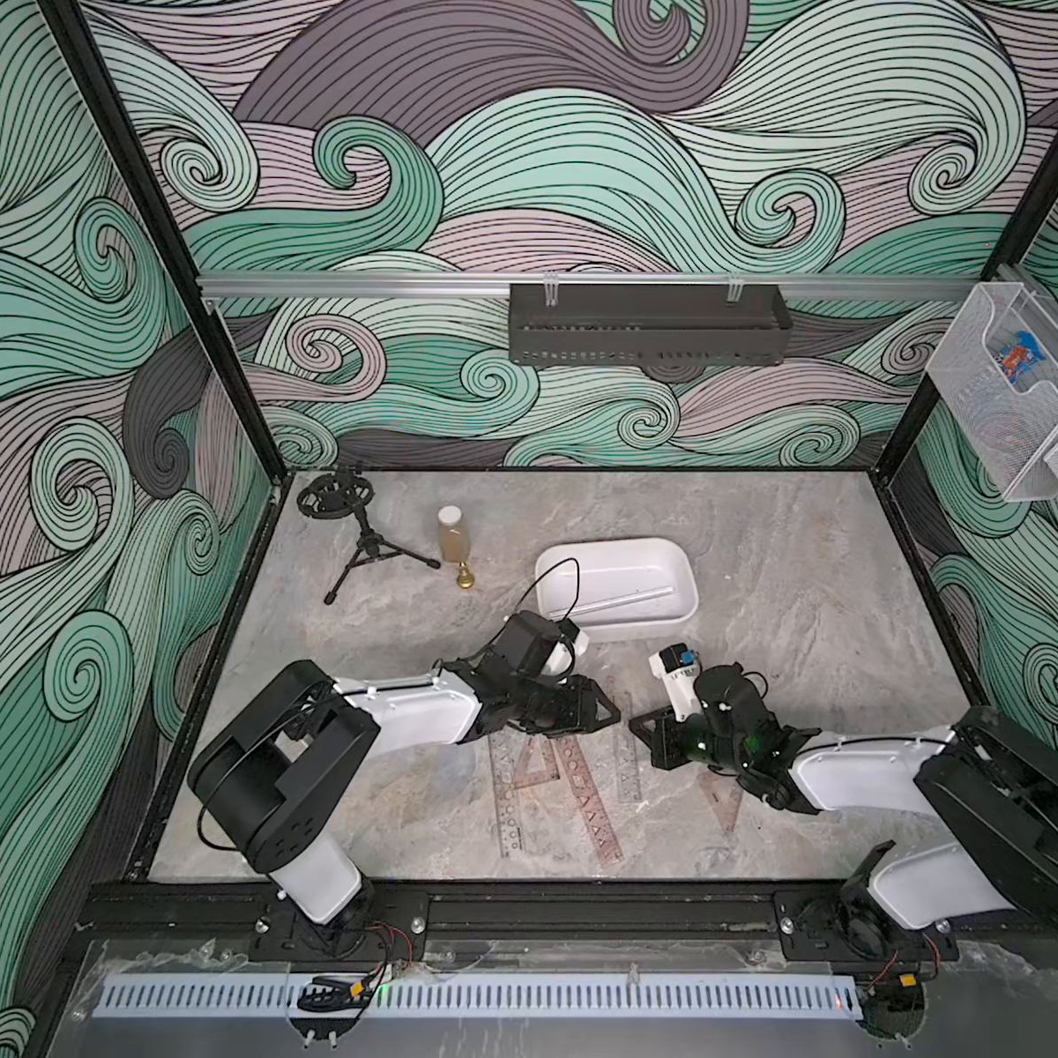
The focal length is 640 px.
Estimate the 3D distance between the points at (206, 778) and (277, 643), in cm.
56.2
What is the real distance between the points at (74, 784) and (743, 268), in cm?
111.8
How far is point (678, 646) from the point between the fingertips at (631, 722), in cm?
14.5
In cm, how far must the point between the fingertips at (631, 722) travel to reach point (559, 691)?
15.7
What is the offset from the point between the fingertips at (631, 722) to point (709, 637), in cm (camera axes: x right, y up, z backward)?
13.5, 9.8, -11.0
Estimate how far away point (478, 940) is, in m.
0.742
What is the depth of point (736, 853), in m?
0.805
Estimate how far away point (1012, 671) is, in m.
0.946
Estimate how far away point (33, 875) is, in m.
0.690
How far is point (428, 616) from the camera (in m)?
1.030
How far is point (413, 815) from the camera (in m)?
0.833
